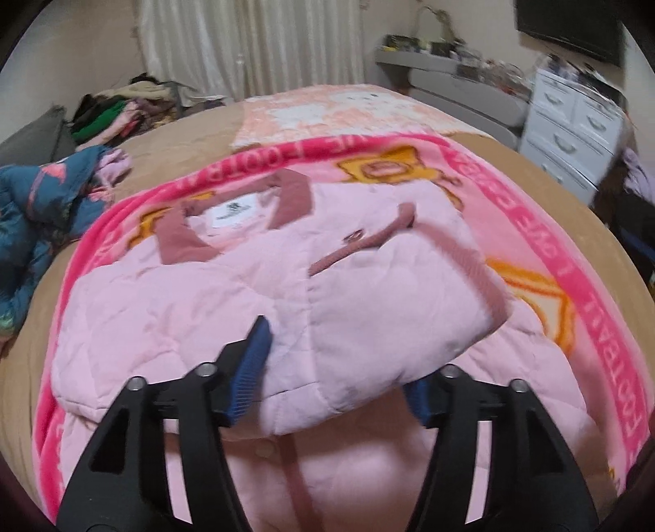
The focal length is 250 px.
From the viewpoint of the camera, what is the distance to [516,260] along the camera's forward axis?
0.880ft

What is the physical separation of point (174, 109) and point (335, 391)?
8.308 feet

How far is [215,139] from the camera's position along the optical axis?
2.351 feet

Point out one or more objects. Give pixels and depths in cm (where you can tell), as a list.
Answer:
- bright pink cartoon blanket (531,240): 28.9 cm
- pale pink quilted jacket (229,295)

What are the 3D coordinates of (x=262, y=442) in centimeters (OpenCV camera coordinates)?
(-4.7, 13.2, 14.4)

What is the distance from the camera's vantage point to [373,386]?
0.084 m

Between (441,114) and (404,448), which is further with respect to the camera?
(441,114)

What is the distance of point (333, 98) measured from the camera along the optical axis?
94.9 centimetres

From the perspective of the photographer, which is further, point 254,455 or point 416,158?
point 416,158

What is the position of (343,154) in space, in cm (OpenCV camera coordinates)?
(3.3, -20.9, 46.7)

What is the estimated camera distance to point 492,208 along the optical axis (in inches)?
13.46

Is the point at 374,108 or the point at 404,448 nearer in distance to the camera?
the point at 404,448

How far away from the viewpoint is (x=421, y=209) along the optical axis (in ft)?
0.854

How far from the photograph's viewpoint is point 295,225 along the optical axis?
0.269 metres

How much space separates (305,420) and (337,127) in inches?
27.52

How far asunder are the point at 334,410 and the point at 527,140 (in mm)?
1545

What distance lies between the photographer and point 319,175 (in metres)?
0.435

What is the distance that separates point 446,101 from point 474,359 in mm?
1873
